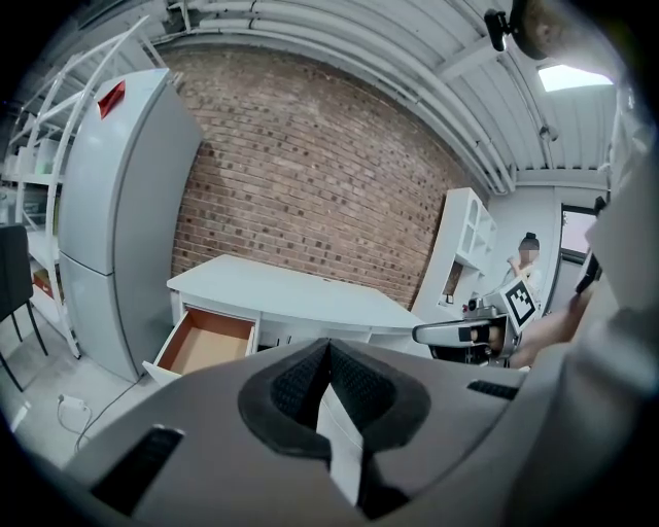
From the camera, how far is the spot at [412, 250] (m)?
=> 1.47
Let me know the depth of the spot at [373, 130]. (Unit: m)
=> 1.07
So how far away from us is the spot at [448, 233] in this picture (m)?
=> 1.36
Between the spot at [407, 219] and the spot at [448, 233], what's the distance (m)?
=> 0.48
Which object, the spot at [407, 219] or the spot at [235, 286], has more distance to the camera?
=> spot at [407, 219]
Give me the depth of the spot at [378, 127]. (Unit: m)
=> 1.08
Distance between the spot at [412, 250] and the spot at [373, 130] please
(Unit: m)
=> 1.18
